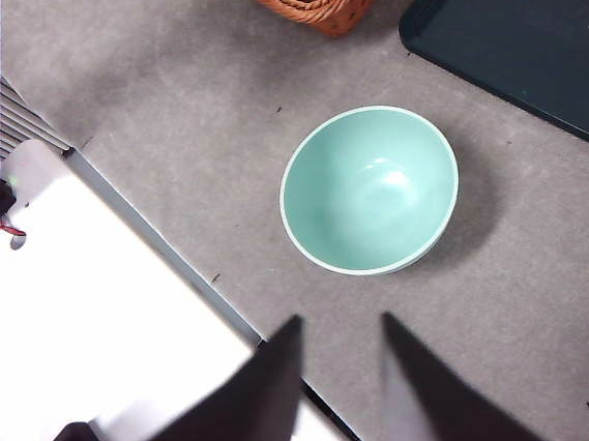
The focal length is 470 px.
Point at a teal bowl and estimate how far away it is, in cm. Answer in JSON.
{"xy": [369, 186], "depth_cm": 35.9}
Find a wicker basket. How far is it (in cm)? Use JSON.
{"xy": [334, 6], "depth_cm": 36.2}
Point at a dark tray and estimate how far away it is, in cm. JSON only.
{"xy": [564, 42], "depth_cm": 35.5}
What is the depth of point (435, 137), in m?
0.309
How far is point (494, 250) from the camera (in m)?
0.321
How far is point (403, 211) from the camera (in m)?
0.347
